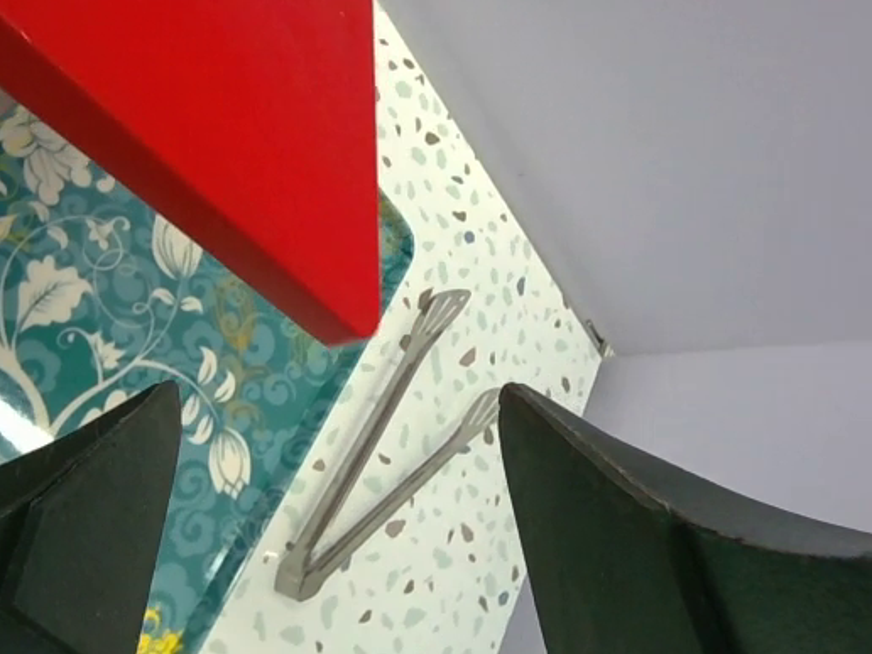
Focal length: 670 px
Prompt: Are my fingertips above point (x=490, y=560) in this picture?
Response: Yes.

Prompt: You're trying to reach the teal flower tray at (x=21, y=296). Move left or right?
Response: Should be left.

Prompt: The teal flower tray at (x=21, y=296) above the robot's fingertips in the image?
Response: Yes.

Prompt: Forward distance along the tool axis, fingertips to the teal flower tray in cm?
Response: About 15.0 centimeters along the axis.

